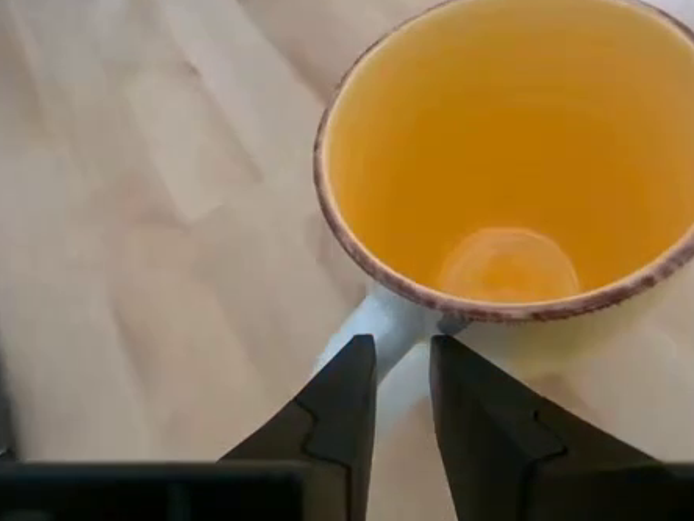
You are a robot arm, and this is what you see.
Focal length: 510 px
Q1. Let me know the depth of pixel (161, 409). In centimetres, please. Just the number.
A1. 20.2

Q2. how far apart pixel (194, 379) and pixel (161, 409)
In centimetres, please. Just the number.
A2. 1.7

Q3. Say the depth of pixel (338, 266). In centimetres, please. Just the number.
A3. 21.9

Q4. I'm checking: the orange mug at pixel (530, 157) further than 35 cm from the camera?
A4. No

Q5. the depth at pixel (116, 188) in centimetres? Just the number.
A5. 26.5

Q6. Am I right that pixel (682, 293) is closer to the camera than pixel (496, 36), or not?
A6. No

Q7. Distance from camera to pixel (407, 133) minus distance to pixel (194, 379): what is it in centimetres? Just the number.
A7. -7.3

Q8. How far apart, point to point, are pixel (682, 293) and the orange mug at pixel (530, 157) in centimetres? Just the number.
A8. 9.5

